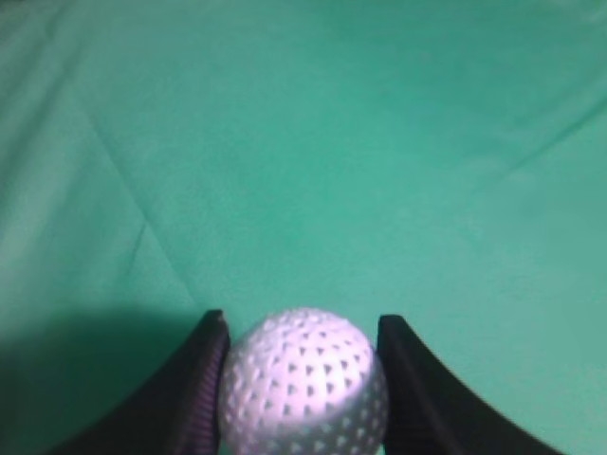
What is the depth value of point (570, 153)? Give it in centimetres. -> Point (570, 153) sits about 25.0 cm away.
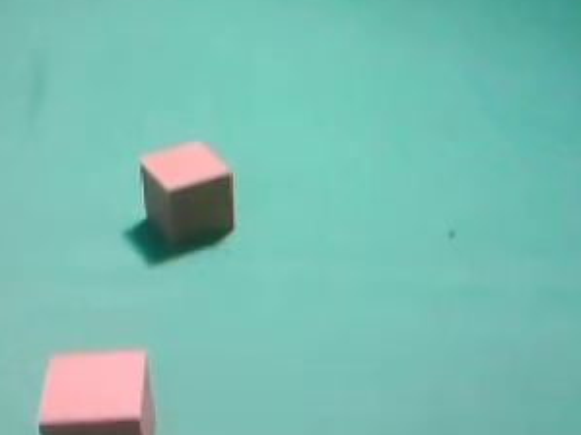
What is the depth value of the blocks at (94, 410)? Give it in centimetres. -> The blocks at (94, 410) sits about 27.4 cm away.
